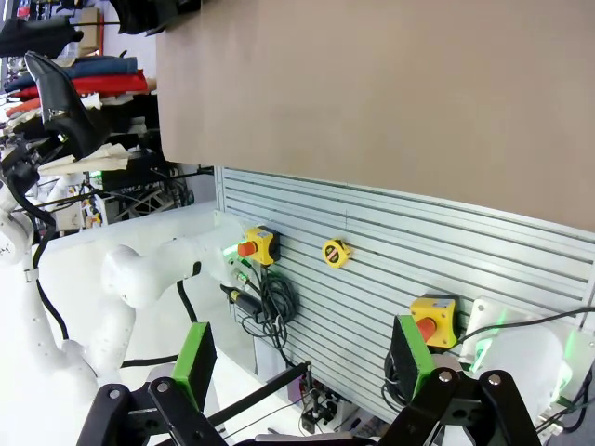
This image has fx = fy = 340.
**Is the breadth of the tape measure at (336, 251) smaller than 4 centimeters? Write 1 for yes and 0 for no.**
0

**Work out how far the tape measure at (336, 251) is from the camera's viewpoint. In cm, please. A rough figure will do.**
71

